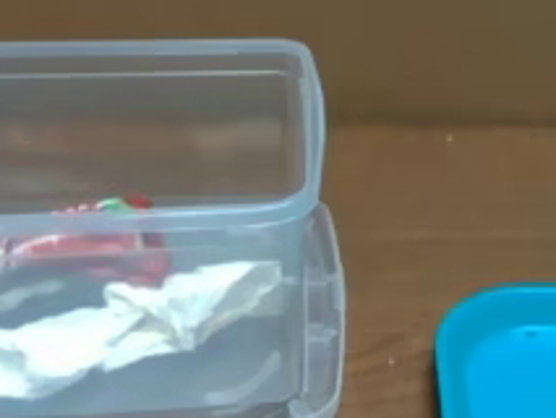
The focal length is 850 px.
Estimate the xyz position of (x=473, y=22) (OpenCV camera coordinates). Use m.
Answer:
(0.135, -0.128, 0.572)

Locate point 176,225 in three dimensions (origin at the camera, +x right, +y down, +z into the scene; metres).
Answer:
(-0.035, 0.006, 0.313)

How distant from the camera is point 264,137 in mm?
456

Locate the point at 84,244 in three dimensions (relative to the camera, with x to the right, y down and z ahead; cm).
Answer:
(-6.8, 1.3, 32.2)

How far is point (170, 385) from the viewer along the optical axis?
0.355 meters

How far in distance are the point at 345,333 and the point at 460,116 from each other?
26.6cm

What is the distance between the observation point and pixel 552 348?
0.373 meters

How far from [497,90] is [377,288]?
23.3 cm

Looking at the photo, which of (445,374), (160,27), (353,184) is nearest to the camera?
(445,374)

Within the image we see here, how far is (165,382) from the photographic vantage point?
1.165 feet

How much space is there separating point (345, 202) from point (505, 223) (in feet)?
0.314

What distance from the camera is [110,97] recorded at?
0.451 m

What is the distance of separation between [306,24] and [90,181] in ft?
0.646

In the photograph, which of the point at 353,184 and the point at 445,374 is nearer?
the point at 445,374

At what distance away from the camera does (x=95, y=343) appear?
354 millimetres

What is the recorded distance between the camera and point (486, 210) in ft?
1.611

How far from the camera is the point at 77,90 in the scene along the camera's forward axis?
1.481 ft

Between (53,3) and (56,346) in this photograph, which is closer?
(56,346)

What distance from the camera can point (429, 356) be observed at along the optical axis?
377 millimetres

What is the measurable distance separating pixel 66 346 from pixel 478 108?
0.362 metres

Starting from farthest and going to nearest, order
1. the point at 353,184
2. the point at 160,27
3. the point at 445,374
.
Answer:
the point at 160,27
the point at 353,184
the point at 445,374

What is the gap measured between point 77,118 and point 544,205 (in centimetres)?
26.7
